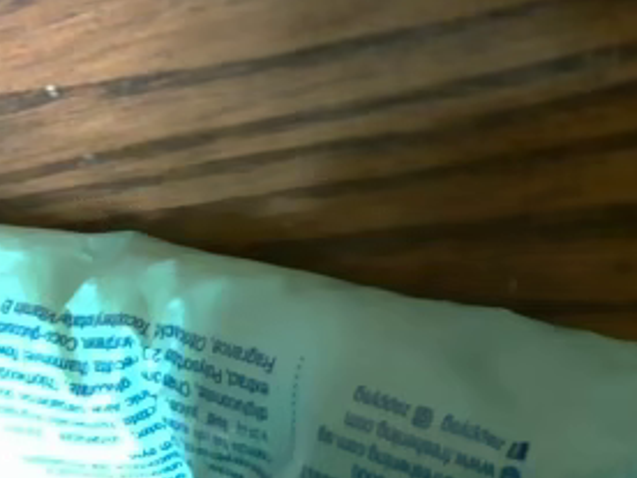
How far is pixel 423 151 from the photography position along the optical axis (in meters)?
0.078

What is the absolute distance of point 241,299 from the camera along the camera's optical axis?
0.263 ft

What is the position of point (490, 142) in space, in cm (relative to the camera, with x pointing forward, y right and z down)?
(7.4, 1.7, -1.0)

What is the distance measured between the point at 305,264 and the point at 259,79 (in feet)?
0.073

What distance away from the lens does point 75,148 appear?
0.100m

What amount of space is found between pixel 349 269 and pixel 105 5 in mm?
40

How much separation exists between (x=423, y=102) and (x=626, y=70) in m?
0.020

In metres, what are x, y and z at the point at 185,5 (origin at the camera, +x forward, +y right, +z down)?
(0.084, -0.014, -0.025)

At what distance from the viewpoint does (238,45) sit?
0.083 metres

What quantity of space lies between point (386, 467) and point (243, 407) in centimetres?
1.6

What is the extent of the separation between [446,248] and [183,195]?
34 mm

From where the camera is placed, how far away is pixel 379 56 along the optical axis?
7.6cm

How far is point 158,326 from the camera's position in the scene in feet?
0.272

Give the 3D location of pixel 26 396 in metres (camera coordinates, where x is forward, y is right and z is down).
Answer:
(0.092, -0.033, 0.018)

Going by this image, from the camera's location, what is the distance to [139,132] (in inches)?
3.72

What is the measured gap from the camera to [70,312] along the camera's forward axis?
0.287 ft

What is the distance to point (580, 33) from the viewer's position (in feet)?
0.217
